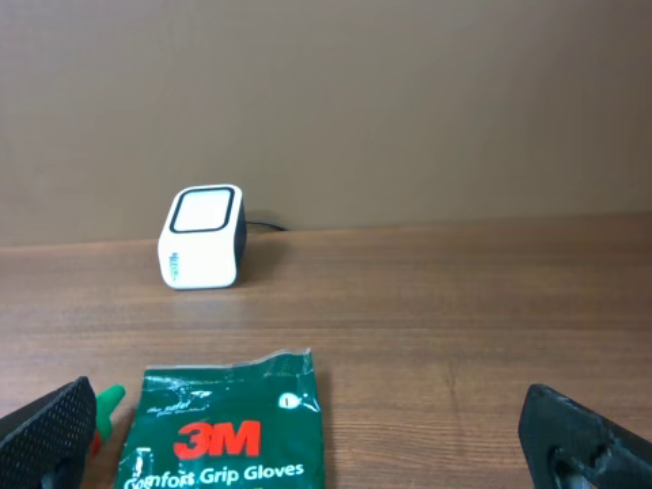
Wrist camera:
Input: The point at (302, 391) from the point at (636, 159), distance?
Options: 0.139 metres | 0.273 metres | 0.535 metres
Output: 0.535 metres
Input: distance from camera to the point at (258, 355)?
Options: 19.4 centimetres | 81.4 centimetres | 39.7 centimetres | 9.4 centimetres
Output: 39.7 centimetres
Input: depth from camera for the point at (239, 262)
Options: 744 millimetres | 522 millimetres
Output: 522 millimetres
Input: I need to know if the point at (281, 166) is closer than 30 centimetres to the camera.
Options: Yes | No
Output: No
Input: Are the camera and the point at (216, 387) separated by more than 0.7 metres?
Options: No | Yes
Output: No
